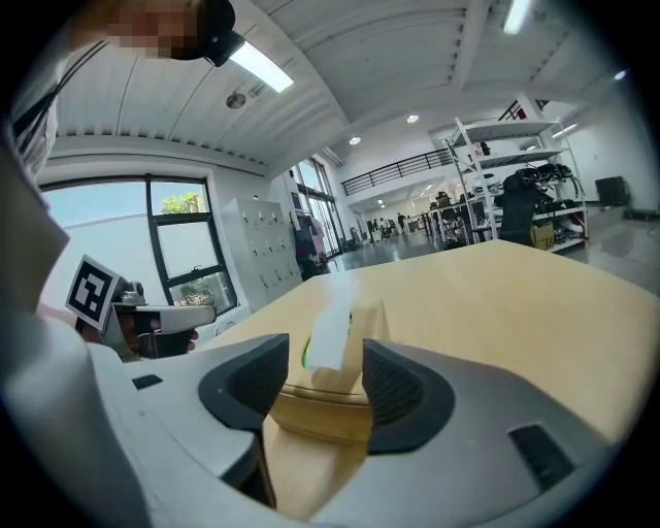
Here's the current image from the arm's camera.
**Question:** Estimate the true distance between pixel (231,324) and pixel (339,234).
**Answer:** ~3.44 metres.

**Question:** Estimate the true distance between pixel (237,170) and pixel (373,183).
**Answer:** ~3.18 metres.

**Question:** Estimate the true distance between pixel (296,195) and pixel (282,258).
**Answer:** ~2.04 metres.

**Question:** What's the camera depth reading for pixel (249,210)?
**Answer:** ~1.83 metres.

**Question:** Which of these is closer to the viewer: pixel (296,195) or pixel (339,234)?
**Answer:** Pixel (296,195).

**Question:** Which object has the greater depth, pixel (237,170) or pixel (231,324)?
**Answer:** Pixel (237,170).

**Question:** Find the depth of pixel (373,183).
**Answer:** ~3.75 metres.

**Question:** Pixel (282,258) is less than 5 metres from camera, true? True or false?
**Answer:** True.

